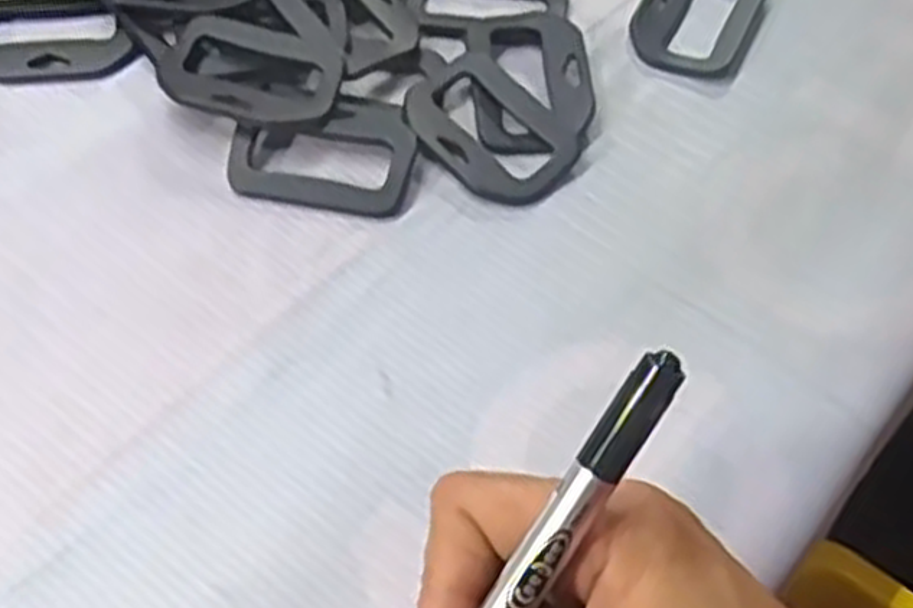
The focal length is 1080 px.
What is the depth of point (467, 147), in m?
0.365
